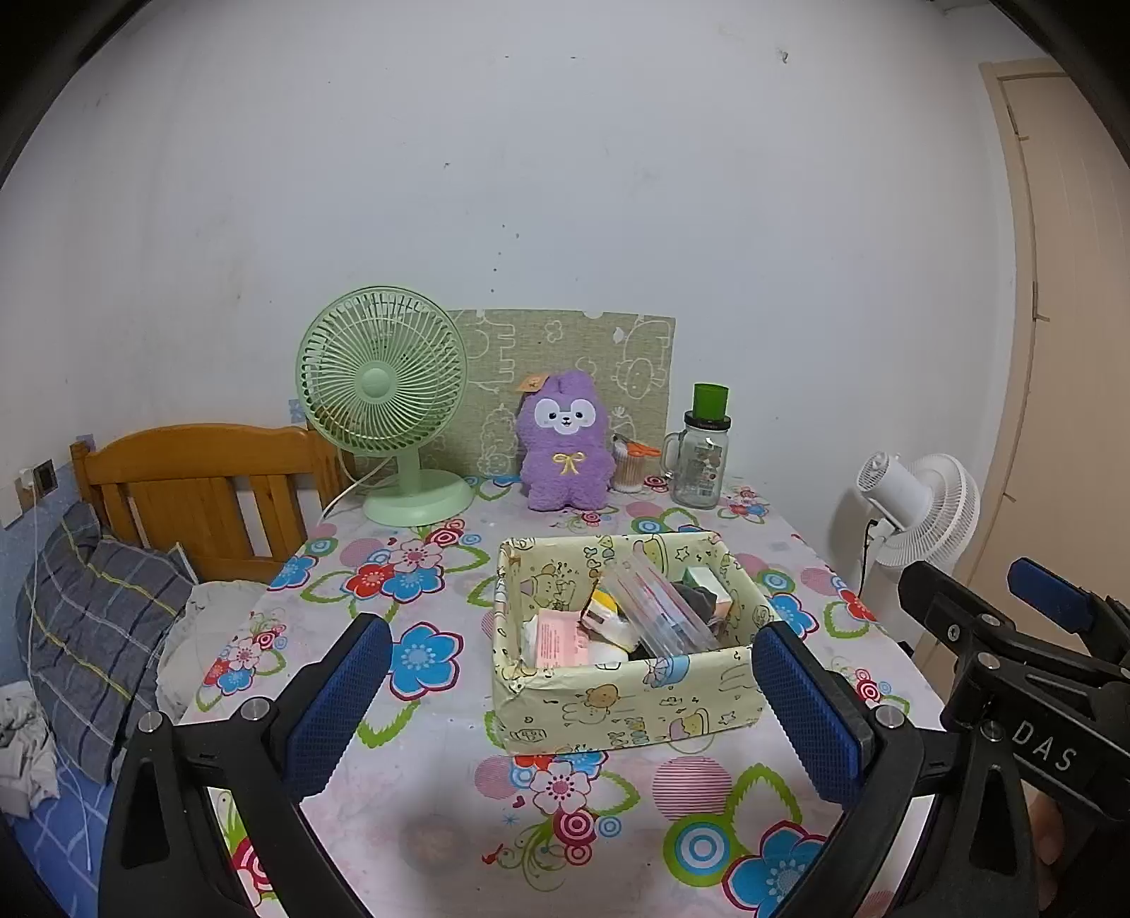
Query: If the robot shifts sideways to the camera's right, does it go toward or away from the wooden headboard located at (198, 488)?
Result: Away from.
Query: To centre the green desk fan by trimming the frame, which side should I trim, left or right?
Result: Right.
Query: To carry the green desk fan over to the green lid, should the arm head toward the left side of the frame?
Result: No.
